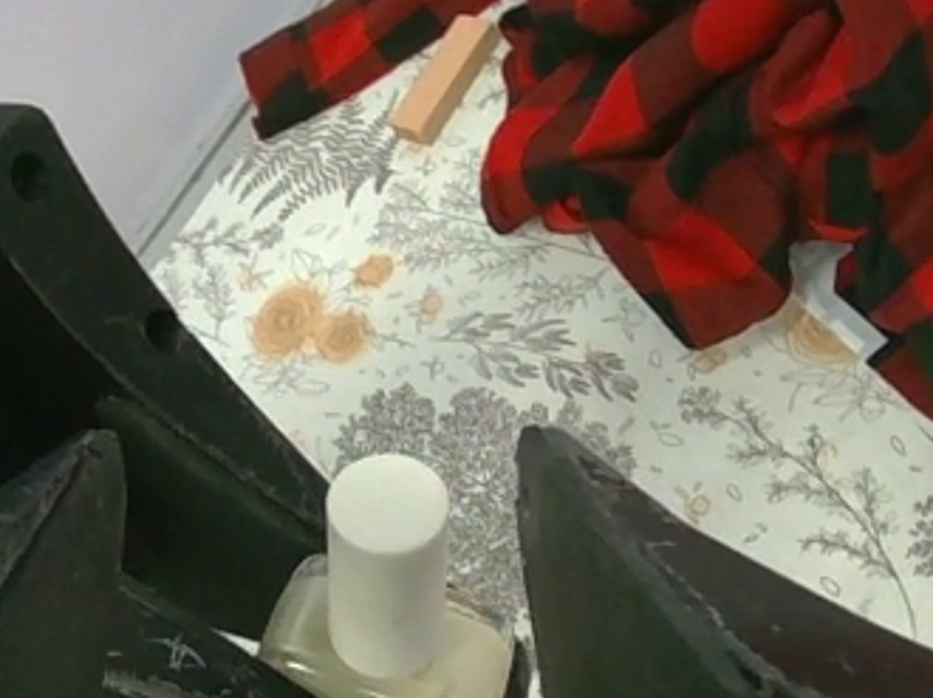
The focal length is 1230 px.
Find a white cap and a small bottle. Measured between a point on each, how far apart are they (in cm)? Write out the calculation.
White cap: pixel (388, 504), depth ≈ 15.3 cm
Small bottle: pixel (383, 645), depth ≈ 16.5 cm
Gap in the image plane ≈ 2.1 cm
Depth gap = 16.5 - 15.3 = 1.2 cm
Straight-line distance = sqrt(gap in the image plane^2 + depth gap^2) = sqrt(2.1^2 + 1.2^2) = 2.4 cm
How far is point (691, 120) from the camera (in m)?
0.487
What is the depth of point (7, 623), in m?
0.097
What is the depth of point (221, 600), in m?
0.211
